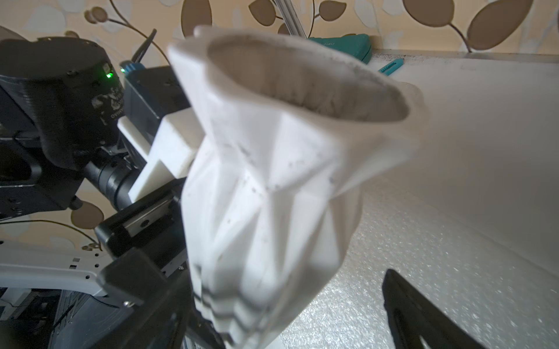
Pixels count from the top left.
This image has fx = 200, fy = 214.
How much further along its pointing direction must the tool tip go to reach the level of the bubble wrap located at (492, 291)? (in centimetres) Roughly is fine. About 8 centimetres
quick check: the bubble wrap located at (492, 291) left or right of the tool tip Right
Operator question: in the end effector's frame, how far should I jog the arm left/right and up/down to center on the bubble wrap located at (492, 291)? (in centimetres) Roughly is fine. Right: 24 centimetres, then down: 13 centimetres
